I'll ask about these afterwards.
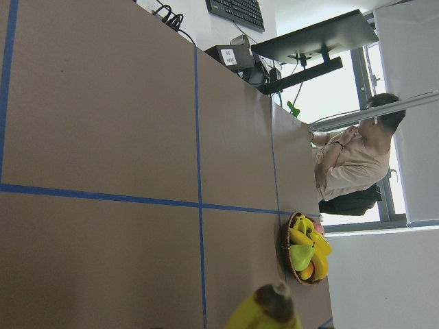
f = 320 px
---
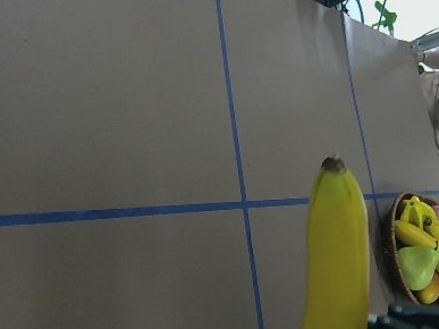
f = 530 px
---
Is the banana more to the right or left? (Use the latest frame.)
right
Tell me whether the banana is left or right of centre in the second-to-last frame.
right
